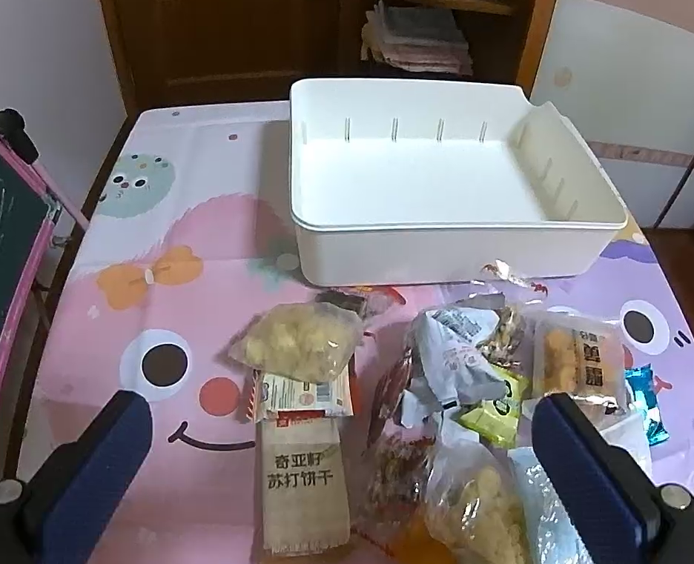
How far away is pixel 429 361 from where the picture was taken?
314mm

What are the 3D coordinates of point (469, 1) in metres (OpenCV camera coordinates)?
(0.285, -0.638, 0.872)

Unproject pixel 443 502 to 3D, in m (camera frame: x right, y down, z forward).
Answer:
(0.063, 0.144, 0.267)

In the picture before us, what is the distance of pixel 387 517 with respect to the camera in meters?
0.284

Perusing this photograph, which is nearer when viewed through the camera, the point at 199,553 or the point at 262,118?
the point at 199,553

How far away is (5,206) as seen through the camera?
538 millimetres

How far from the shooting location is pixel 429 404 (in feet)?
1.087

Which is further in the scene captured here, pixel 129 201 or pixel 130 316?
pixel 129 201

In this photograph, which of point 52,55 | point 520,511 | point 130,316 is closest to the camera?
point 520,511

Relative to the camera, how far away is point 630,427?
0.953 ft

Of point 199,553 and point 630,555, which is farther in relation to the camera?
point 199,553

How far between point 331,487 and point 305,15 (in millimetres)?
1538

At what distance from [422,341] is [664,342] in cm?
28.7

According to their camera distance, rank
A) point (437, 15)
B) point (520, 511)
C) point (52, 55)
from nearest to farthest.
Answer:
point (520, 511), point (52, 55), point (437, 15)

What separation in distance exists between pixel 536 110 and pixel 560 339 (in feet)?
1.060

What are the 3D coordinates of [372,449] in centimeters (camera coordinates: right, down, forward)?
(1.9, 11.9, 30.8)

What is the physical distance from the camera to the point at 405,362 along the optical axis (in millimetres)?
321

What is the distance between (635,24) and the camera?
0.829 metres

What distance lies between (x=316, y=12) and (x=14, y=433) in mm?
1588

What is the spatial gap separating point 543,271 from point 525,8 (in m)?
0.763

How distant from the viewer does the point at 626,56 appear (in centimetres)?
90.5

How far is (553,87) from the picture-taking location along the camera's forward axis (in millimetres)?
994

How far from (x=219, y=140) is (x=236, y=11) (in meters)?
1.124
